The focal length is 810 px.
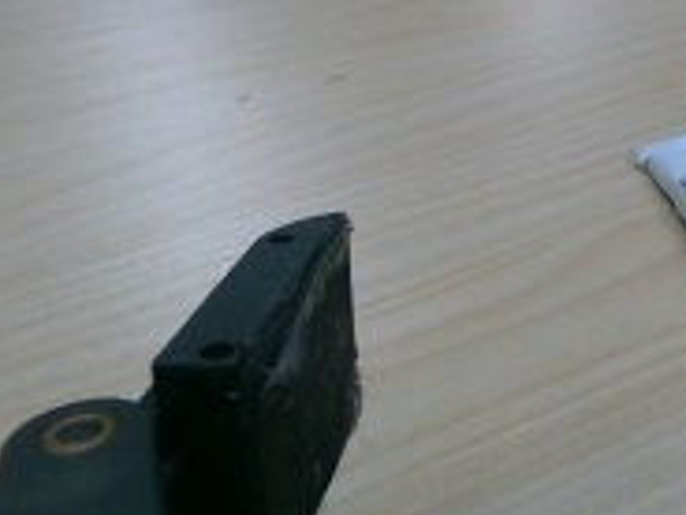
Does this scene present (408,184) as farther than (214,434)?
Yes

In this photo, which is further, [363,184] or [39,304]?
[363,184]

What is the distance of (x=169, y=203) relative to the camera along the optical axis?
244 millimetres

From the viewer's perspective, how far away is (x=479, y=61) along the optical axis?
0.293 metres

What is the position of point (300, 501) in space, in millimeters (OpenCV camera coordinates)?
(-4, 24, 83)

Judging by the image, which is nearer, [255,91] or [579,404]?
[579,404]

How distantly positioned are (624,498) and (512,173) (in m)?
0.112

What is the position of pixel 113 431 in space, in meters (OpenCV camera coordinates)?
(-0.018, 0.014, 0.073)

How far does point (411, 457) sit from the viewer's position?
0.523 ft

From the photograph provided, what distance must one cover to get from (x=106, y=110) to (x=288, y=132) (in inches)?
2.71

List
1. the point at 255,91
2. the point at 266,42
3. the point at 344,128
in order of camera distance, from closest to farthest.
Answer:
the point at 344,128
the point at 255,91
the point at 266,42

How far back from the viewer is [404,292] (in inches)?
7.78

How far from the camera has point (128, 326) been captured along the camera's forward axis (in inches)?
7.99

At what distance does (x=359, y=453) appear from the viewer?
162 mm

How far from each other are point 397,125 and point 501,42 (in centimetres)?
7.2

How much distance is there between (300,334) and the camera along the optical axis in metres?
0.082

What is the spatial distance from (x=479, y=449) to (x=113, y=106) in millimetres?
196

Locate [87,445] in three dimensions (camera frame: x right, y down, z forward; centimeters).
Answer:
(-2.0, 1.5, 7.1)

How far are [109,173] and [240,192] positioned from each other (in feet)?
0.142

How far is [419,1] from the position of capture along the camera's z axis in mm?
349

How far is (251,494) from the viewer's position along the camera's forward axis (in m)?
0.075

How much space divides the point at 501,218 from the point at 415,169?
0.036 meters

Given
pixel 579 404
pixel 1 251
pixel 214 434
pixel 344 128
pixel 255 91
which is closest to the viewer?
pixel 214 434
